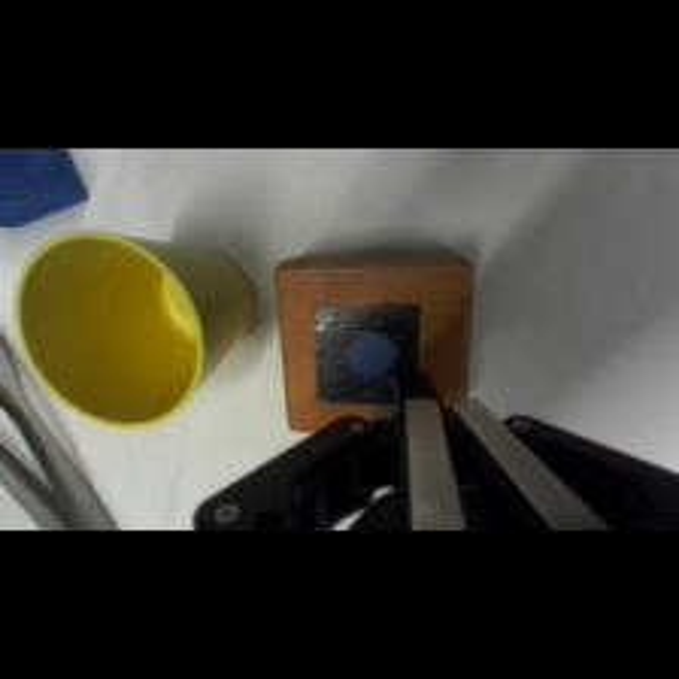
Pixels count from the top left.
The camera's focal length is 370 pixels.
How far is the point at x=650, y=362 from where the picture was taken? In metres, please.

approximately 0.185 m

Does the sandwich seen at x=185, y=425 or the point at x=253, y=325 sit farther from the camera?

I don't see any sandwich in this image.

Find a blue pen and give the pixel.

I can't spot any blue pen.

Where in the image do you see any block, and how far from the camera (in metres)?

x=374, y=356, 0.164 m

